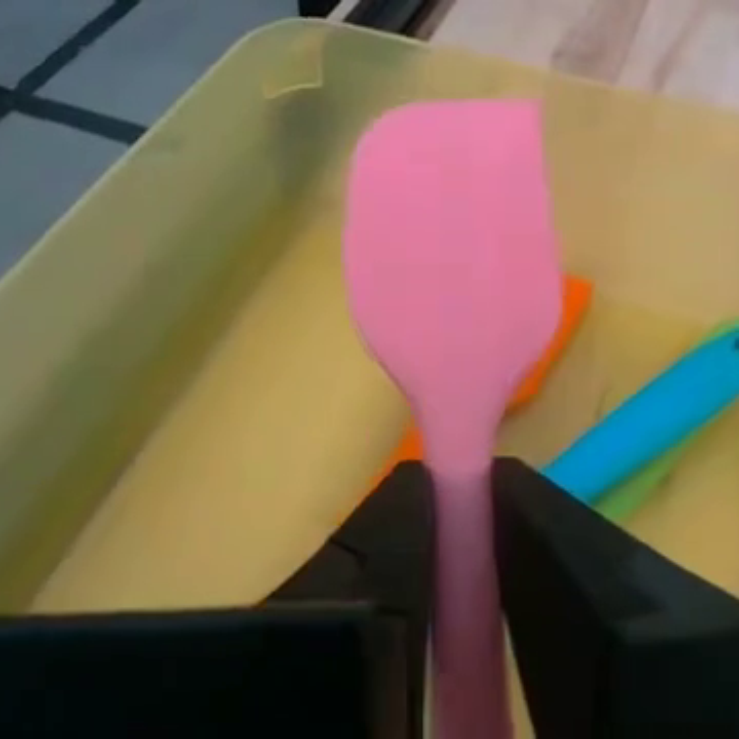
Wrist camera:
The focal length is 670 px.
[request] Which side of the translucent yellow plastic bin located at <60, 434> would you tap to send it toward the middle of the picture, left or right?
1) left 2) right
[reply] 1
[request] Which edge of the image, right or left, should be trimmed inward to remove the blue spatula located at <653, 413> while keeping the pink silicone spatula located at <448, 290>?
1) right 2) left
[reply] 1
[request] If a gradient fades the image to black at its top edge, which of the blue spatula located at <653, 413> or the pink silicone spatula located at <448, 290> would be dimmed more?
1) the blue spatula 2) the pink silicone spatula
[reply] 2
[request] Moving a pointer rightward across the image, is the blue spatula located at <653, 413> reached after the pink silicone spatula located at <448, 290>?
1) yes 2) no
[reply] 1
[request] If the picture loses rows of pixels from its top, does the blue spatula located at <653, 413> outlast the pink silicone spatula located at <448, 290>?
1) no 2) yes
[reply] 2
